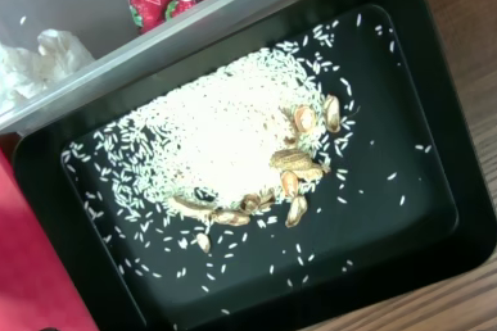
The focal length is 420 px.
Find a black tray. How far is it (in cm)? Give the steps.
Pixel: (411, 244)
Endpoints: (72, 278), (457, 102)
Span in pixels = sqrt((457 - 72)^2 + (278 - 102)^2) = 423 px
True span: about 27.3 cm
Distance from the camera = focal length * true span / span in pixels = 420 * 27.3 / 423 = 27.1 cm
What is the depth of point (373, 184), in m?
0.29
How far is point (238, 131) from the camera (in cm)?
28.2
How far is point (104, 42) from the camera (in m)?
0.28
